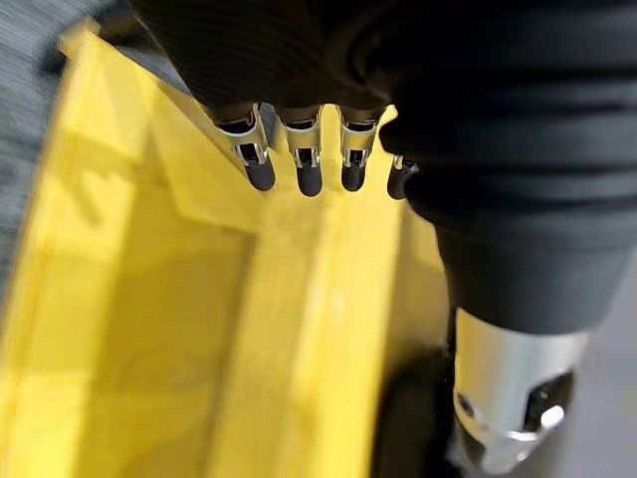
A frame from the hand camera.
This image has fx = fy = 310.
[INFO] estimated depth of the point at [500, 281]: 0.06 m
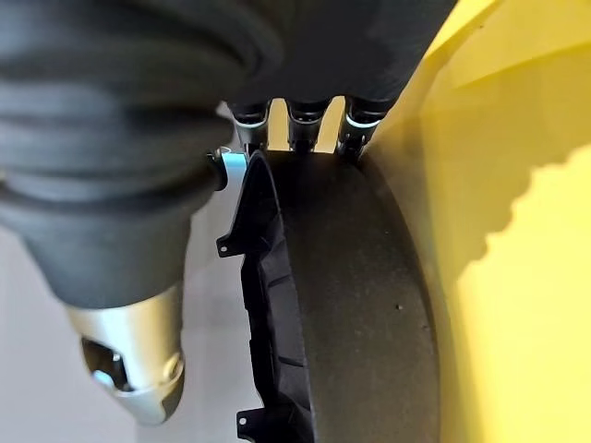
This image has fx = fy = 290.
[INFO] estimated depth of the point at [458, 425]: 0.11 m
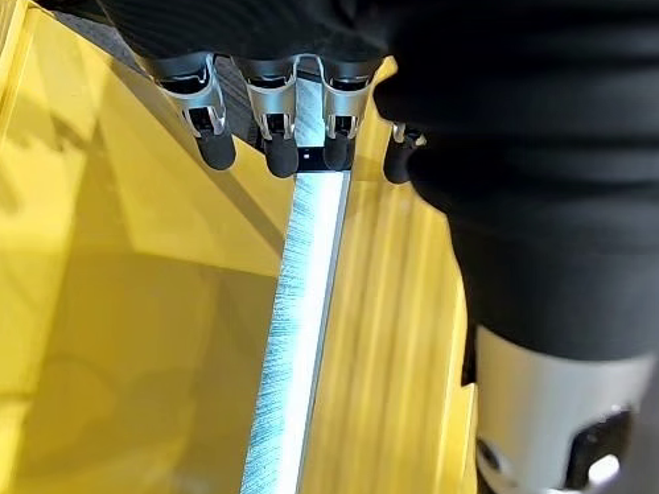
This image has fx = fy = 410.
[INFO] estimated depth of the point at [151, 455]: 0.43 m
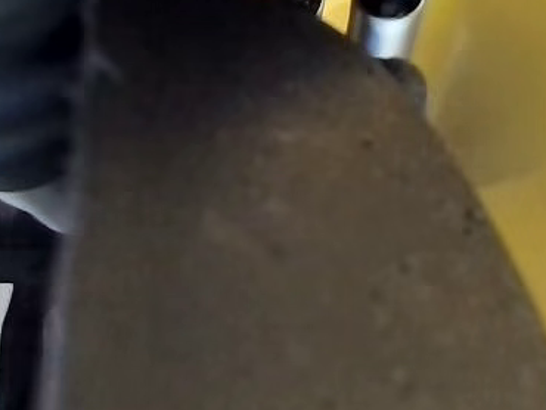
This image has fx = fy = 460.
[INFO] estimated depth of the point at [405, 103]: 0.07 m
